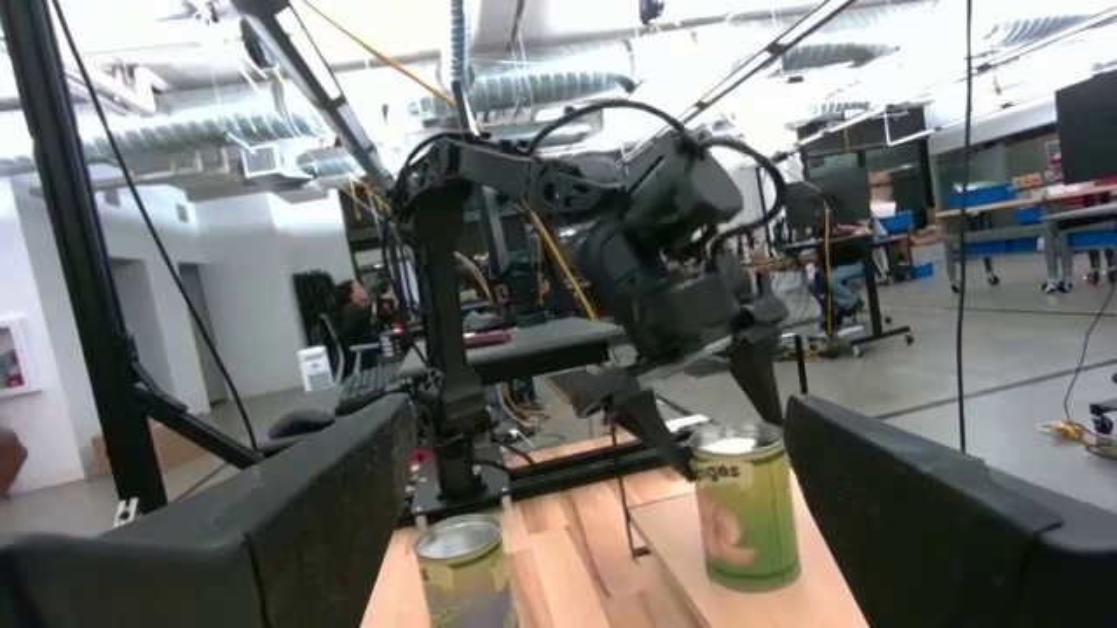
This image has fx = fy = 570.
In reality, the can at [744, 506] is 6.4 centimeters wide.
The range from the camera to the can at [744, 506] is 38.6 centimeters.
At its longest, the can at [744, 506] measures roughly 11.1 centimeters.
